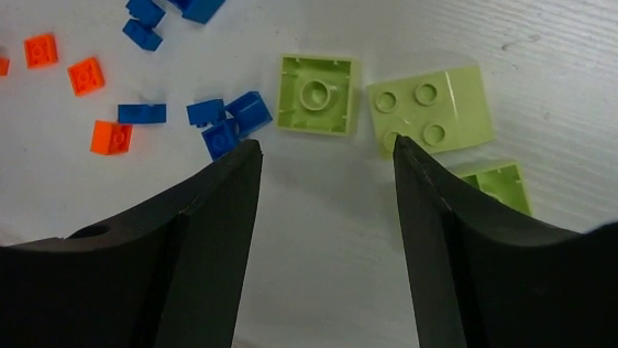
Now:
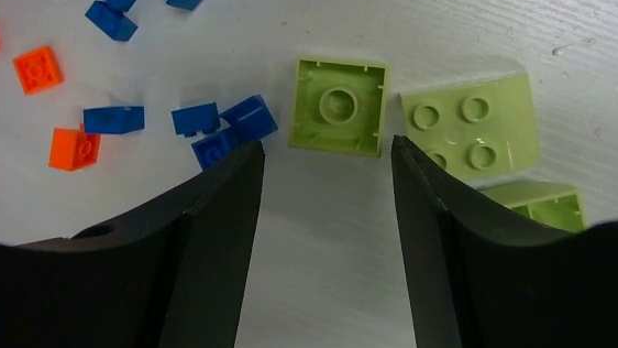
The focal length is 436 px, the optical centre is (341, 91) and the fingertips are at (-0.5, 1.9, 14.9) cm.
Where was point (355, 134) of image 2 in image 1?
[329, 118]
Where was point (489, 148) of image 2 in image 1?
[439, 126]
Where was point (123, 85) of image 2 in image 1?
[150, 86]
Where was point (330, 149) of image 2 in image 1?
[309, 130]
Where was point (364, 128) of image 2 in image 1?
[335, 112]
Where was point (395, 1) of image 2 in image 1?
[366, 10]
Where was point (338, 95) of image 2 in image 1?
[315, 85]
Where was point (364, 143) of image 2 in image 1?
[336, 125]
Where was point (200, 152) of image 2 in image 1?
[208, 139]
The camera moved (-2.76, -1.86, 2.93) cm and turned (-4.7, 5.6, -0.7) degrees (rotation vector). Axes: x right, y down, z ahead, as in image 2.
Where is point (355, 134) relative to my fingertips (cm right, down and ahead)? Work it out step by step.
Match in image 1: (329, 118)
Lens distortion: small
Without the rotation = (329, 118) rotated by (4.7, -5.6, 0.7) degrees = (286, 82)
Disparity in x = 286 - 355 = -69 px
Pixels from centre = 286 - 341 = -55 px
Depth = (focal length · move right - pixels from centre · move ahead) / disparity = (436 · (-2.76) - (-55) · 2.93) / (-69) = (-1203.36 - (-161.15)) / (-69) = -1042.21 / (-69) = 15.1 cm
Right of the camera = (x - centre x) · depth / focal length = (355 - 341) · 15.1 / 436 = 0.5 cm
Down from the camera = (y - centre y) · depth / focal length = (134 - 91) · 15.1 / 436 = 1.5 cm
Offset = (right, down, depth) - fingertips = (0.5, 1.5, 15.1) - (-0.5, 1.9, 14.9) = (1.0, -0.4, 0.2) cm
Between the fingers? yes
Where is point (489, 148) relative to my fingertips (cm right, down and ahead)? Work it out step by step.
Match in image 1: (439, 126)
Lens distortion: small
Without the rotation = (439, 126) rotated by (4.7, -5.6, 0.7) degrees = (395, 91)
Disparity in x = 395 - 489 = -94 px
Pixels from centre = 395 - 341 = 54 px
Depth = (focal length · move right - pixels from centre · move ahead) / disparity = (436 · (-2.76) - 54 · 2.93) / (-94) = (-1203.36 - 158.22) / (-94) = -1361.58 / (-94) = 14.5 cm
Right of the camera = (x - centre x) · depth / focal length = (489 - 341) · 14.5 / 436 = 4.9 cm
Down from the camera = (y - centre y) · depth / focal length = (148 - 91) · 14.5 / 436 = 1.9 cm
Offset = (right, down, depth) - fingertips = (4.9, 1.9, 14.5) - (-0.5, 1.9, 14.9) = (5.4, 0.0, -0.4) cm
Between the fingers? no
